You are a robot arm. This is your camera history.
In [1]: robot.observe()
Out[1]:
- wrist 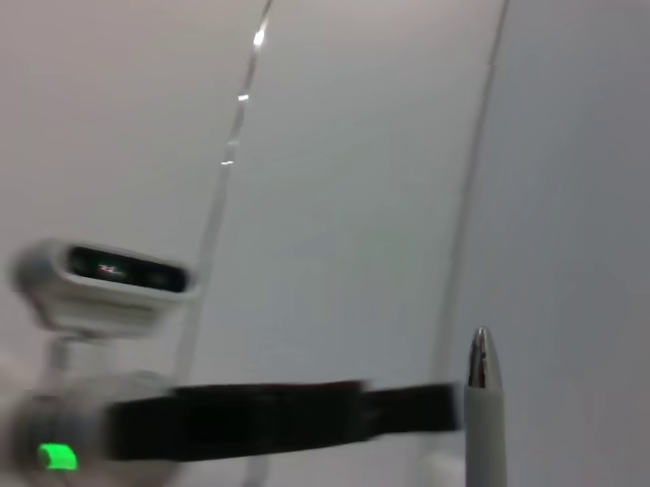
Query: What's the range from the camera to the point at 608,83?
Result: Approximately 72 centimetres.
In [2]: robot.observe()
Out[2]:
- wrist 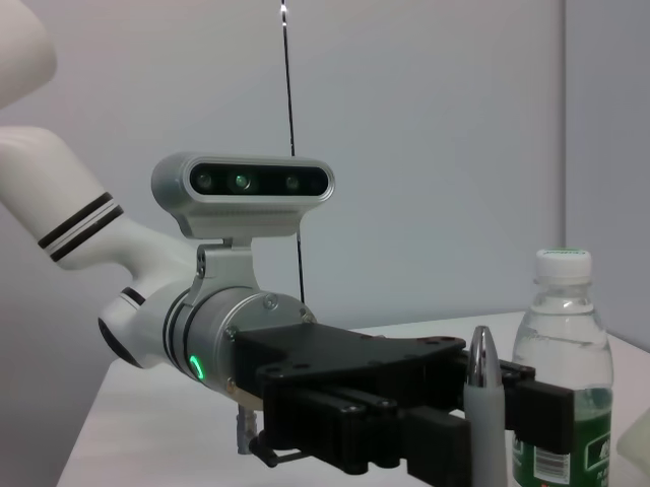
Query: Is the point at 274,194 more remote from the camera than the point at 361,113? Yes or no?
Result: No.
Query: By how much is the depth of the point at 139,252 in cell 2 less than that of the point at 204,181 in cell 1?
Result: 38 centimetres.
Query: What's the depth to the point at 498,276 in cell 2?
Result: Approximately 85 centimetres.
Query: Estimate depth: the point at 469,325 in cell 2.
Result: Approximately 80 centimetres.
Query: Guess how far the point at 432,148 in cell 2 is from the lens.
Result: Approximately 81 centimetres.
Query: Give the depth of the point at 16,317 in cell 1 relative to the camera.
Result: Approximately 71 centimetres.
